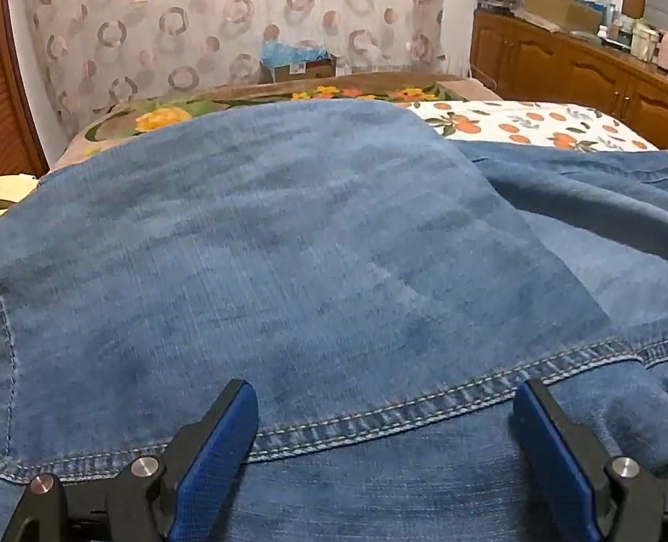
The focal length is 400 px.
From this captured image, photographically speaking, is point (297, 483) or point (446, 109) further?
point (446, 109)

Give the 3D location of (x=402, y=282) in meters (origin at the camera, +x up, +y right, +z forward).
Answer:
(-0.004, 0.025, 0.146)

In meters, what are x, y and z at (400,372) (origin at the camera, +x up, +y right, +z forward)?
(-0.032, 0.020, 0.121)

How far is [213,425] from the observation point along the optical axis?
89 millimetres

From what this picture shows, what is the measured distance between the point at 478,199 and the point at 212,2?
193.6 centimetres

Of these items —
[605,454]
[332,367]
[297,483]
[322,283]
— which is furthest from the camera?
[322,283]

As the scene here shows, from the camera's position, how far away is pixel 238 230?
0.166 metres

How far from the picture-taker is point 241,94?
1238mm

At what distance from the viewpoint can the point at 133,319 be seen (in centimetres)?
14.2

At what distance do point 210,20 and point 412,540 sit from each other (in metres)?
2.046

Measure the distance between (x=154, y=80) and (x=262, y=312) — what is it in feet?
6.629

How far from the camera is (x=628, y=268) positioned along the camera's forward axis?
6.73 inches

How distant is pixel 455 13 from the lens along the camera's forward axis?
1.771 metres

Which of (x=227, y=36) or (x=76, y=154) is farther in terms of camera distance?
(x=227, y=36)

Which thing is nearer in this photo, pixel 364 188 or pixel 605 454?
pixel 605 454

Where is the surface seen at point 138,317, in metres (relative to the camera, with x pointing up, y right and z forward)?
(-0.017, -0.077, 0.142)

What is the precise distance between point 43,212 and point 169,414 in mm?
131

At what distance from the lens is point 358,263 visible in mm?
154

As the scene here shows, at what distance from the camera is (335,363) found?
125mm

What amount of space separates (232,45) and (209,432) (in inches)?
79.20

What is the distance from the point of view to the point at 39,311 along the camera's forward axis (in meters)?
0.146

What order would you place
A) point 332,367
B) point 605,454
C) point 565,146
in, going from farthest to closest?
point 565,146 → point 332,367 → point 605,454

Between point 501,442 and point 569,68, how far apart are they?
1.739 metres
